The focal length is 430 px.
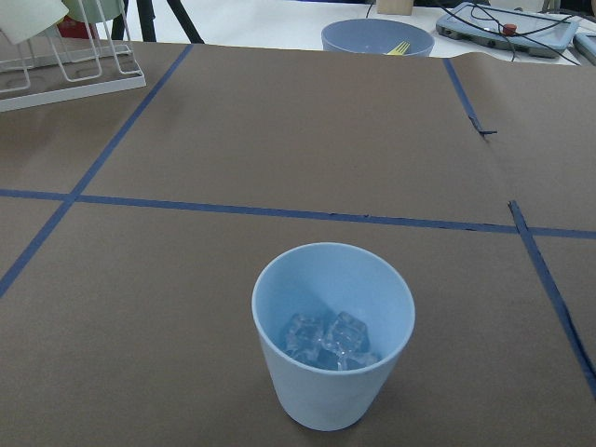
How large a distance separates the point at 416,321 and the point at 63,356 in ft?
0.764

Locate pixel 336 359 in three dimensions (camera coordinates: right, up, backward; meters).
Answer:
(0.021, -0.075, -0.244)

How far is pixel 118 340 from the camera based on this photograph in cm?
28.4

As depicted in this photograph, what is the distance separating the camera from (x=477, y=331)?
0.965 ft

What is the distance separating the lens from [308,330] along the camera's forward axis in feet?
0.821

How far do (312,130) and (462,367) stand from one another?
31.0 cm

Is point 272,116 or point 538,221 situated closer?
point 538,221

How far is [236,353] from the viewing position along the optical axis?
0.913 feet

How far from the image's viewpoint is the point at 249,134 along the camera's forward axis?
0.485 m

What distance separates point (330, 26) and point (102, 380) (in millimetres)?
718

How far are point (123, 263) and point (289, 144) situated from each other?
8.62 inches

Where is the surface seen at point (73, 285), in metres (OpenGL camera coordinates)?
(-0.166, -0.044, -0.318)

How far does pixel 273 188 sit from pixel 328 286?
0.183m

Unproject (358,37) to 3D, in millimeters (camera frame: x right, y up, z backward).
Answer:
(115, 359, -825)

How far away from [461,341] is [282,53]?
0.528 m

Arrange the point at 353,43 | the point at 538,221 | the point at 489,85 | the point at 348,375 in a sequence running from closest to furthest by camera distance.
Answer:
the point at 348,375 < the point at 538,221 < the point at 489,85 < the point at 353,43

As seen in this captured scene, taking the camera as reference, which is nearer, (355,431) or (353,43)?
(355,431)

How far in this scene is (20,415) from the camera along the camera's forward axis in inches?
9.64

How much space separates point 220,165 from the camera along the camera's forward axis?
17.25 inches

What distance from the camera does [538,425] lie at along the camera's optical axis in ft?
0.810

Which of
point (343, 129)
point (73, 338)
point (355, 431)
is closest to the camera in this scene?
point (355, 431)

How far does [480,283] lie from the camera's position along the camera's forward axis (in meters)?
0.327

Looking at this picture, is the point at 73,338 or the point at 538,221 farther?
the point at 538,221
